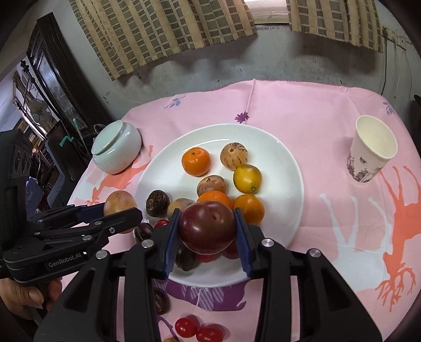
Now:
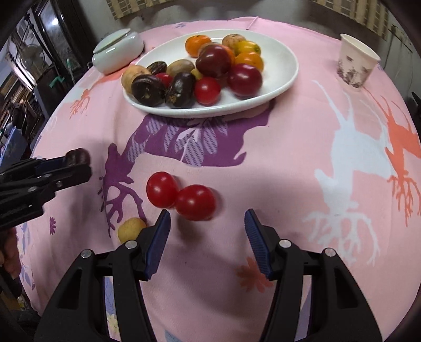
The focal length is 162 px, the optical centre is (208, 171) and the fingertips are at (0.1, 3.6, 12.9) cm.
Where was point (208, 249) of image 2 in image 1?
out of view
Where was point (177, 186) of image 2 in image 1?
[196, 326]
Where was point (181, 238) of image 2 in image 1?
out of view
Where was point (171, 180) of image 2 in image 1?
[191, 323]
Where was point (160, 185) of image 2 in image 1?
[184, 326]
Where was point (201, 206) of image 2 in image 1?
[213, 340]
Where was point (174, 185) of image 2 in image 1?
[194, 326]
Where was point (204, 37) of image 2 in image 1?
[200, 154]
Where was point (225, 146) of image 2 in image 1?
[229, 297]
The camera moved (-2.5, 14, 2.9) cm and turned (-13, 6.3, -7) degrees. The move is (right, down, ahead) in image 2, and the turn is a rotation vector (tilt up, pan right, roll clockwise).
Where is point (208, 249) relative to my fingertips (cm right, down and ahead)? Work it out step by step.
Match in image 1: out of view, so can't triangulate
Depth by eye ≈ 12.2 cm
Right of the camera ≈ 0.0 cm
Down from the camera ≈ 6.3 cm
From the fingertips = (right, down, depth) − fingertips = (0.0, 6.3, 12.2) − (0.1, 3.6, 12.9) = (-0.1, 2.7, -0.7) cm
Would the fingertips close on that exact spot? no
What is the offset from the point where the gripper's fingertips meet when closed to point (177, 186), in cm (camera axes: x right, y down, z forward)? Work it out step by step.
Match in image 1: (196, 326)
Lens distortion: too large to triangulate
Depth by eye ≈ 13.3 cm
Right of the camera = (x − centre x) × depth ÷ focal length = (177 − 208) × 13.3 ÷ 162 = -2.5 cm
Down from the camera = (y − centre y) × depth ÷ focal length = (186 − 171) × 13.3 ÷ 162 = 1.2 cm
From the fingertips = (right, down, depth) − fingertips = (-2.5, 1.2, 13.3) − (0.1, 3.6, 12.9) = (-2.6, -2.4, 0.4) cm
Would the fingertips close on that exact spot? no
